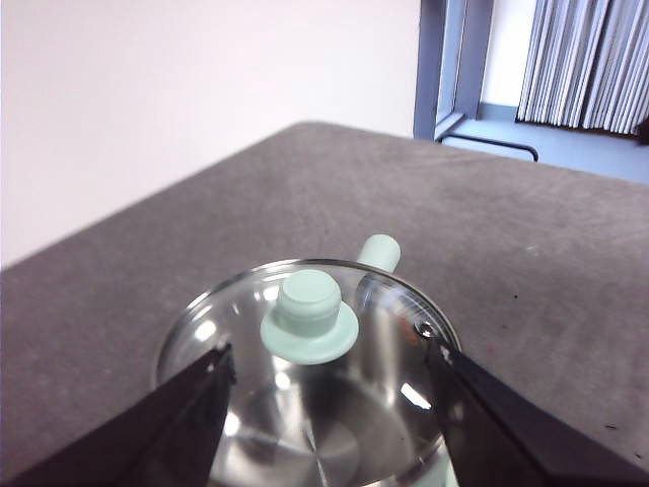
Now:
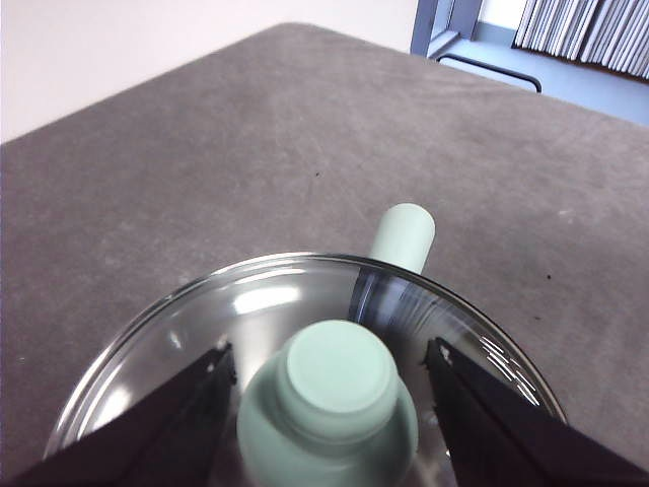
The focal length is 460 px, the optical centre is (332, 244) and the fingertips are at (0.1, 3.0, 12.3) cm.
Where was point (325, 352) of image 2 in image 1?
[302, 281]
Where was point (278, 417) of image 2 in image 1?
[279, 317]
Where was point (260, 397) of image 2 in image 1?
[272, 316]
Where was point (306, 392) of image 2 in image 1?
[291, 295]
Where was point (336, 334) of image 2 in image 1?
[309, 275]
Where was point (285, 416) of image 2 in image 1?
[282, 311]
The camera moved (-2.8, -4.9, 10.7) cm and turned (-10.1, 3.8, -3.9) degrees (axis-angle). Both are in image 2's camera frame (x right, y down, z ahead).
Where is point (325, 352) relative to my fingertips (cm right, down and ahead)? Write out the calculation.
Same point in image 1: (302, 281)
Lens distortion: small
Corrected for the turn = (302, 281) rotated by (10.1, -3.8, 3.9) degrees = (271, 197)
Parallax in y = 197 − 352 = -155 px
Pixels from centre = 197 − 244 = -47 px
Depth = (focal length × move down − pixels from centre × move ahead) ÷ parallax = (460 × (-4.9) − (-47) × 10.7) ÷ (-155) = (-2254 − (-502.9)) ÷ (-155) = -1751.1 ÷ (-155) = 11.3 cm
Right of the camera = (x − centre x) × depth ÷ focal length = (325 − 332) × 11.3 ÷ 460 = -0.2 cm
Down from the camera = (y − centre y) × depth ÷ focal length = (352 − 244) × 11.3 ÷ 460 = 2.7 cm
From the fingertips = (right, down, depth) − fingertips = (-0.2, 2.7, 11.3) − (0.1, 3.0, 12.3) = (-0.3, -0.3, -1.0) cm
Between the fingers? yes
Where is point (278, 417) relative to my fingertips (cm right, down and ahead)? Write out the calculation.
Same point in image 1: (279, 317)
Lens distortion: small
Corrected for the turn = (279, 317) rotated by (10.1, -3.8, 3.9) degrees = (246, 231)
Parallax in y = 231 − 417 = -186 px
Pixels from centre = 231 − 244 = -13 px
Depth = (focal length × move down − pixels from centre × move ahead) ÷ parallax = (460 × (-4.9) − (-13) × 10.7) ÷ (-186) = (-2254 − (-139.1)) ÷ (-186) = -2114.9 ÷ (-186) = 11.4 cm
Right of the camera = (x − centre x) × depth ÷ focal length = (278 − 332) × 11.4 ÷ 460 = -1.3 cm
Down from the camera = (y − centre y) × depth ÷ focal length = (417 − 244) × 11.4 ÷ 460 = 4.3 cm
From the fingertips = (right, down, depth) − fingertips = (-1.3, 4.3, 11.4) − (0.1, 3.0, 12.3) = (-1.4, 1.3, -0.9) cm
Between the fingers? yes
